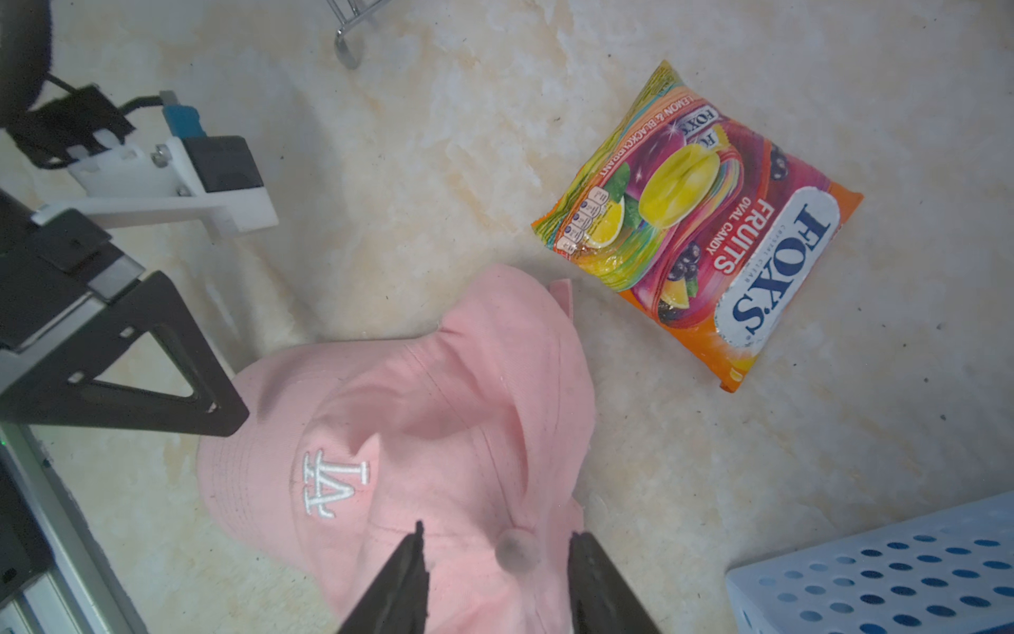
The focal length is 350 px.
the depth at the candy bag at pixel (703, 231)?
Its depth is about 20.4 cm.
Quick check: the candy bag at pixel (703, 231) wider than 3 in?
Yes
